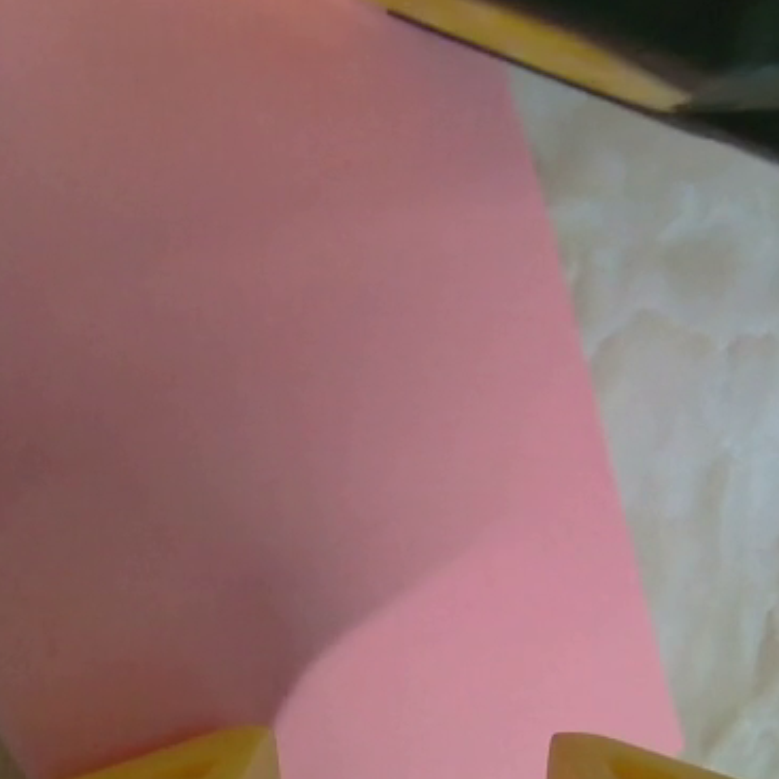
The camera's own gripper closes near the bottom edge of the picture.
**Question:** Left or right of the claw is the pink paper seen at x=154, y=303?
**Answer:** left

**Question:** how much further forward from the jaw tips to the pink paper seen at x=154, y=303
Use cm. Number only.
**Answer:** 1.7

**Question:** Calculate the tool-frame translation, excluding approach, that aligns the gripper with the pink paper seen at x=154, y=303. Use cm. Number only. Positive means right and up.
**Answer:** (-2.8, 4.9)

